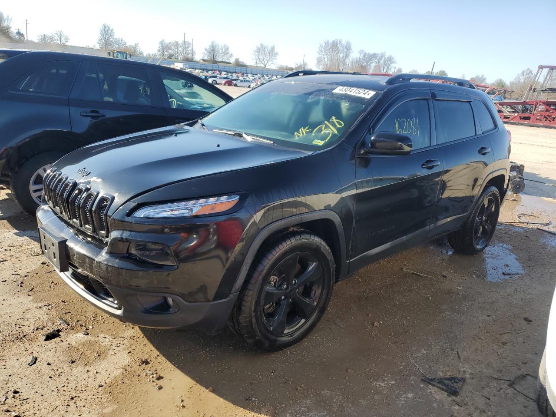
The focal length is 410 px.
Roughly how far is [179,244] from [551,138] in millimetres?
20866

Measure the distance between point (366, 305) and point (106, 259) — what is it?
225 centimetres

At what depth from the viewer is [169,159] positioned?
2.59 meters

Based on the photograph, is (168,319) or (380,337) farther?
(380,337)

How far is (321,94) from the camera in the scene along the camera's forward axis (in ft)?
11.3

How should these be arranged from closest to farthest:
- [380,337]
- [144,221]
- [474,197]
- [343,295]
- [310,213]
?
[144,221]
[310,213]
[380,337]
[343,295]
[474,197]

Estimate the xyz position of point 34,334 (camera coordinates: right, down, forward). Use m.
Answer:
(-1.65, 0.85, 2.78)

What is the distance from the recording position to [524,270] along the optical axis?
15.1 ft

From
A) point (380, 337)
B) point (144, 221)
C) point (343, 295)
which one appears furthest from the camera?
point (343, 295)

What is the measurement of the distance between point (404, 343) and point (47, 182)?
282 centimetres

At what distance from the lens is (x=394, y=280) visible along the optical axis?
13.4 ft

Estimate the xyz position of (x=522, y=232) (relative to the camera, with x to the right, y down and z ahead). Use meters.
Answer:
(3.51, 0.35, 5.88)

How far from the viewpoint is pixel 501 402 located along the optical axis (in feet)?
8.31

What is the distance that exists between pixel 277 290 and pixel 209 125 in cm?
174

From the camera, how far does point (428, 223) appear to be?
3729 millimetres

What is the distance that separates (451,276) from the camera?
4.31 m

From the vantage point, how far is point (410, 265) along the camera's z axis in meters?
4.52

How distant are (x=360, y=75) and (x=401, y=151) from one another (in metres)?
1.39

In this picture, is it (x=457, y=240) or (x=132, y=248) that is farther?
(x=457, y=240)

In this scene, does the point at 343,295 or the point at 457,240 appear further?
the point at 457,240

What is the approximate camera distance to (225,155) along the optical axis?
2.69 m

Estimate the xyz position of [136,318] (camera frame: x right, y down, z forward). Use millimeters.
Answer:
(-775, 601, 2238)

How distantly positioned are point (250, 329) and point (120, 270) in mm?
868
